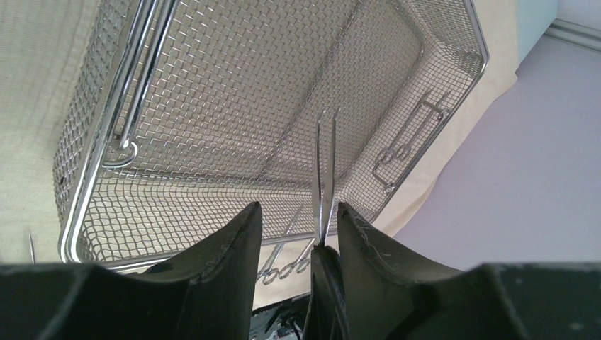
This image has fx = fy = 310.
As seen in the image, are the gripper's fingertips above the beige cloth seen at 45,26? No
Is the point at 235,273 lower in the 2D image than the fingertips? Yes
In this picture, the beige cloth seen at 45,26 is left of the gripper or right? Left
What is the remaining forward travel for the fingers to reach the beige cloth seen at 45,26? 5.9 cm
